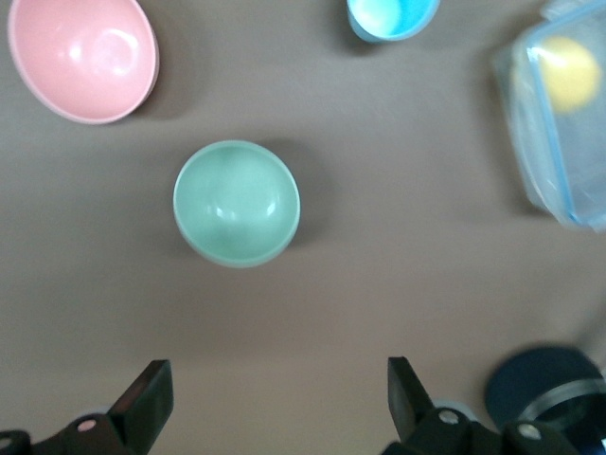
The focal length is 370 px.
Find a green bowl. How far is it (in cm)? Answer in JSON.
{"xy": [237, 203], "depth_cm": 43.4}
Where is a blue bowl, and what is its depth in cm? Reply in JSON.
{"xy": [377, 21], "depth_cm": 37.3}
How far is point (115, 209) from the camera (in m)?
0.441
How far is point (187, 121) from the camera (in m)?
0.411
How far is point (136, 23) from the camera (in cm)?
36.5
